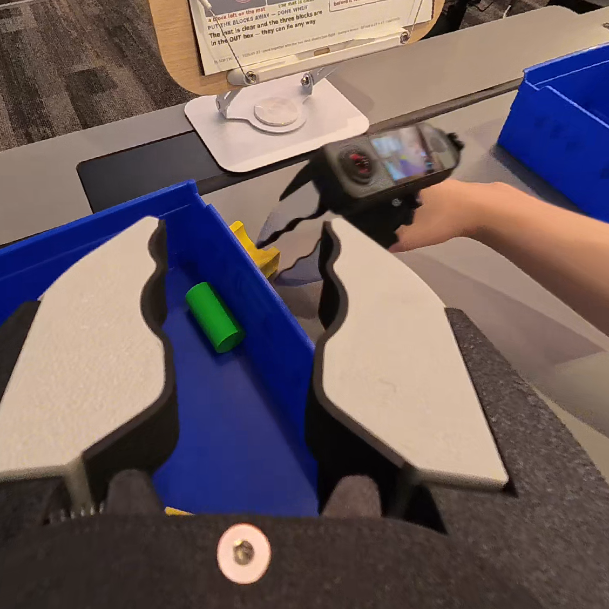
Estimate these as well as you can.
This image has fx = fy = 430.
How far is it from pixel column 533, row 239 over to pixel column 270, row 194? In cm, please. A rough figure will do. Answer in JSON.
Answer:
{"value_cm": 28}
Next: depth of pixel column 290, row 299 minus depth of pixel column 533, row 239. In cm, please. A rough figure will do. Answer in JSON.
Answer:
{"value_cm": 9}
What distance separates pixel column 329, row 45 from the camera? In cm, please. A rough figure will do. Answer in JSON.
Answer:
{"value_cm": 43}
